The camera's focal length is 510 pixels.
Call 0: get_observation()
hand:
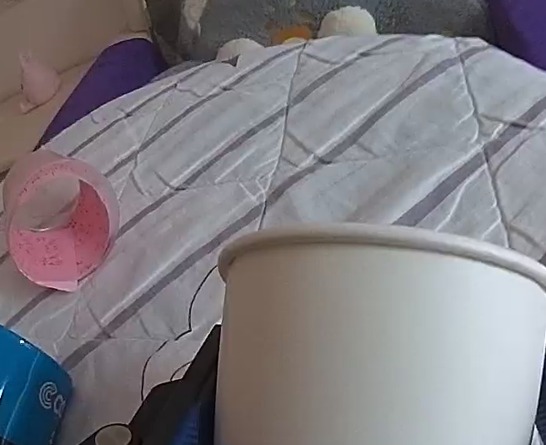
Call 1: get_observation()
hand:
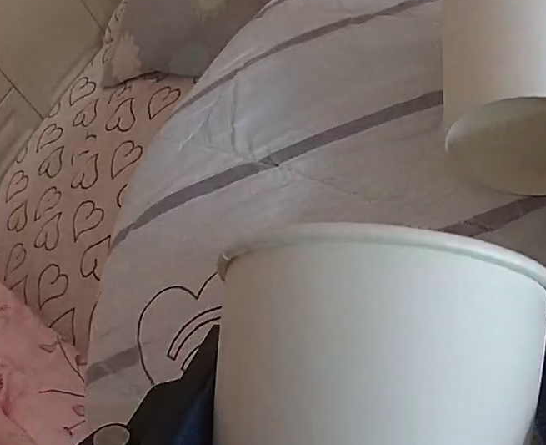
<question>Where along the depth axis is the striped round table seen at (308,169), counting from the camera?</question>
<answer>about 18.7 cm</answer>
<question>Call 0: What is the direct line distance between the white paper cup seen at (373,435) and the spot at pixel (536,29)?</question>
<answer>about 58.1 cm</answer>
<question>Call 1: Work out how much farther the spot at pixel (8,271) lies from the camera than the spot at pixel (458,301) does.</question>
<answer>about 93.4 cm</answer>
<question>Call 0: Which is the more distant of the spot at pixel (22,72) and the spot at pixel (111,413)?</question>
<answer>the spot at pixel (22,72)</answer>
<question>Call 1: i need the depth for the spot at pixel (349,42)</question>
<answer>about 22.0 cm</answer>
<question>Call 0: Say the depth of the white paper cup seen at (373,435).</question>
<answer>about 6.9 cm</answer>
